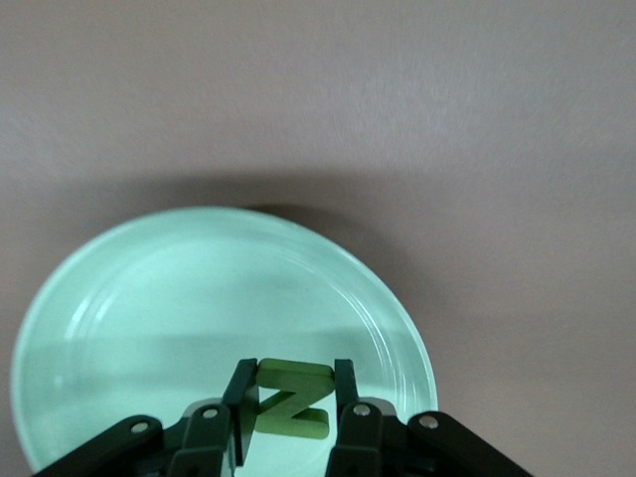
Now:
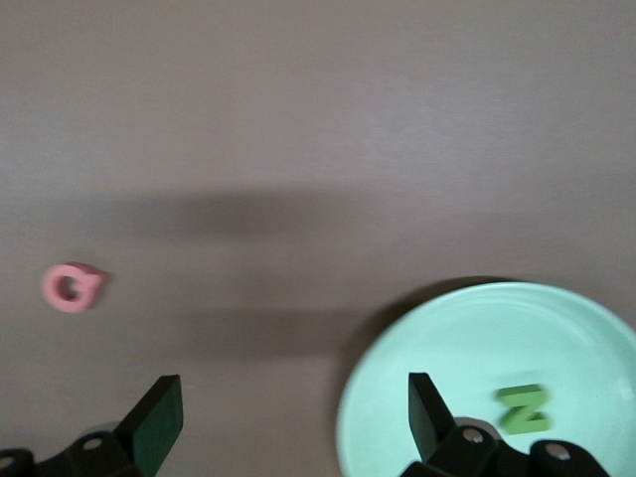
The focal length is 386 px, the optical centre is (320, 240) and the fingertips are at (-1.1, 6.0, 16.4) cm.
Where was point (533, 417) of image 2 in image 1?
[302, 415]
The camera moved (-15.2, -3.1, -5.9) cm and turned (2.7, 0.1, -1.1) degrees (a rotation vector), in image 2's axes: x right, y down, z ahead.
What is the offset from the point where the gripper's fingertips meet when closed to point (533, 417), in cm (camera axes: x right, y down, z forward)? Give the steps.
Match in image 1: (302, 415)
Lens distortion: small
With the camera's turn undone = (302, 415) rotated by (-2.7, -0.1, 1.1) degrees = (297, 437)
Shift in x = 297 − 533 = -236 px
Pixels from centre = 297 − 320 = -23 px
Depth = (focal length × move right − pixels from centre × move ahead) / shift = (386 × (-15.2) − (-23) × (-5.9)) / (-236) = (-5867.2 − 135.7) / (-236) = -6002.9 / (-236) = 25.4 cm
Right of the camera ≈ 14.1 cm
Down from the camera ≈ 11.9 cm
Offset = (right, down, depth) − fingertips = (14.1, 11.9, 25.4) − (-1.1, 6.0, 16.4) = (15.2, 5.9, 9.0) cm
Between the fingers? no
